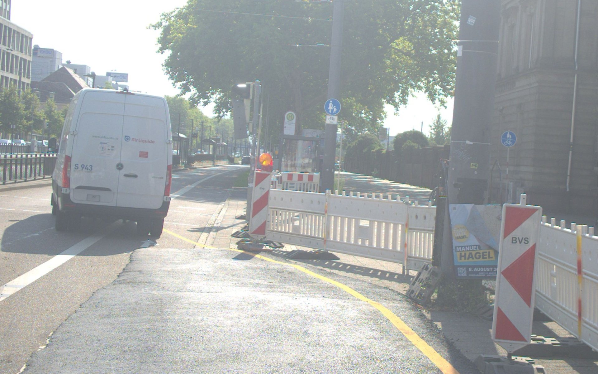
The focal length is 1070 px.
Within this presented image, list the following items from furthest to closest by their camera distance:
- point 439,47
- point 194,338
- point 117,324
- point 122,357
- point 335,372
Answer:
point 439,47, point 117,324, point 194,338, point 122,357, point 335,372

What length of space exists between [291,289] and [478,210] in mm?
2559

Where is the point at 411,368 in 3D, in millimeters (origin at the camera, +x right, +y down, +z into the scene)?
(847, 1366, 7912)

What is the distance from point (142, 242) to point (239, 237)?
3.24 meters

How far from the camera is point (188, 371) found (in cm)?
784

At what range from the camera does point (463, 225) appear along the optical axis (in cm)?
1162

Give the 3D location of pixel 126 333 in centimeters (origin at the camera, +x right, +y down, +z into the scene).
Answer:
(-152, 134, 956)

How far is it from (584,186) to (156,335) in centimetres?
3297

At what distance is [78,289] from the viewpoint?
494 inches

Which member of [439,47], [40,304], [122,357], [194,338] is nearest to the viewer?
[122,357]

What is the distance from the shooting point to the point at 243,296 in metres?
11.9

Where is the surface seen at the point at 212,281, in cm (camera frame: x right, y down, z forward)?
(-106, 123, 1339)

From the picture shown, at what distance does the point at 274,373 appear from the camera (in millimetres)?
7709

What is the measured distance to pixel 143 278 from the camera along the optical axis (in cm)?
1379

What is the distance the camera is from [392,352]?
8.50 metres

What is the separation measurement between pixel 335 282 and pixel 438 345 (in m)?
4.77

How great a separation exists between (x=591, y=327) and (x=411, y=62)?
54.5 meters

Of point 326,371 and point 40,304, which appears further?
point 40,304

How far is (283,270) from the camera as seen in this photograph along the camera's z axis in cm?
1463

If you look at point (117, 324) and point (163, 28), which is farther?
point (163, 28)

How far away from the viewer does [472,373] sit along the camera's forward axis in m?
8.00

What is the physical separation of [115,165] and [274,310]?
28.0 ft
